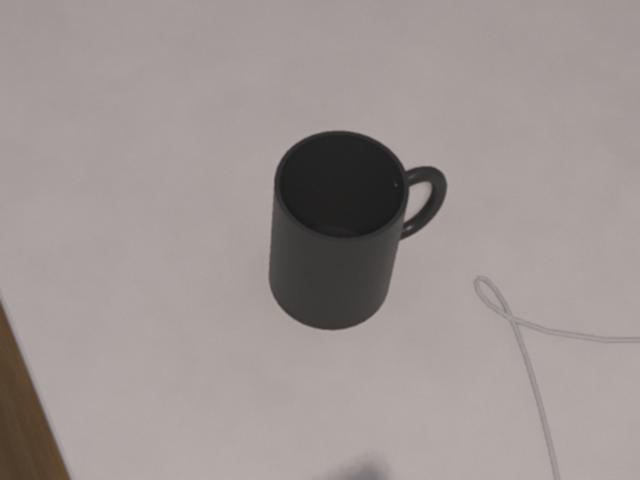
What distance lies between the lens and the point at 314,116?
89.6 centimetres

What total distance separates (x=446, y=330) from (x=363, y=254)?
10.8cm

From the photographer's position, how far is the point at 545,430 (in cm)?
77.6

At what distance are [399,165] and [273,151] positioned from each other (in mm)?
152

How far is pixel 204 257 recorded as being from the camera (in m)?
0.829

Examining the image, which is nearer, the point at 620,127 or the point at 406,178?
the point at 406,178

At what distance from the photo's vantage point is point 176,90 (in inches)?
35.45

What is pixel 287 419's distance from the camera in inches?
30.38

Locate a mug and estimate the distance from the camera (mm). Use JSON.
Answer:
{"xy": [341, 205], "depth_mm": 821}

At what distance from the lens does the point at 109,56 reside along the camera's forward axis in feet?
2.995

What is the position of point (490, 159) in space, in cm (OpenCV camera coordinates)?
(11.8, -5.6, 88.6)

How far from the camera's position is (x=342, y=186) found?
0.803 metres

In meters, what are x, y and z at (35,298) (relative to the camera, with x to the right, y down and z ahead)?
(-0.180, 0.037, 0.805)

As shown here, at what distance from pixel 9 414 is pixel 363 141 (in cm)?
83.9

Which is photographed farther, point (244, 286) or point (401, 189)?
point (244, 286)

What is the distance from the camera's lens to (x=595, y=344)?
81.3 cm

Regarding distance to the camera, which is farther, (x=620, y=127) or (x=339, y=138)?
(x=620, y=127)

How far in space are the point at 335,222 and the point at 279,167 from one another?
107 millimetres
